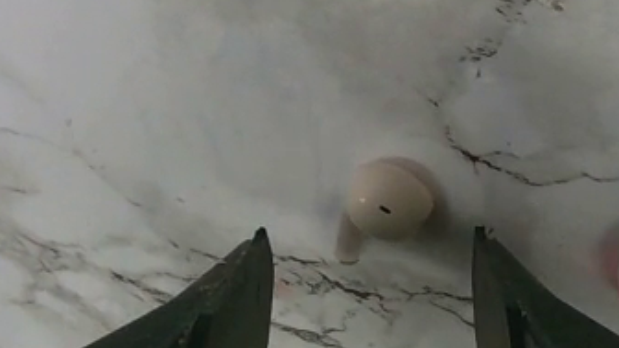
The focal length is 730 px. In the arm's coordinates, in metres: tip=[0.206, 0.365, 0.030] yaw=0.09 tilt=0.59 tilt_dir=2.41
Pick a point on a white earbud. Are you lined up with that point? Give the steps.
White earbud: at (389, 201)
Spot straight below the gripper: (385, 239)
Gap right in the picture ~ 0.002 m
Gap up in the picture ~ 0.009 m
Picture right, in the arm's axes = (cos(yaw), sin(yaw)) = (cos(0.09), sin(0.09)) = (0.996, 0.090)
Picture up, in the arm's axes = (-sin(yaw), cos(yaw)) = (-0.090, 0.996)
Move = gap right * picture right + gap up * picture up = 0.002 * (0.996, 0.090) + 0.009 * (-0.090, 0.996) = (0.001, 0.009) m
Target = tip + move = (0.206, 0.365) + (0.001, 0.009) = (0.207, 0.374) m
Distance to move = sqrt(0.001**2 + 0.009**2) = 0.009 m
Lined up (within 0.02 m)? 0.009 < 0.02, so yes
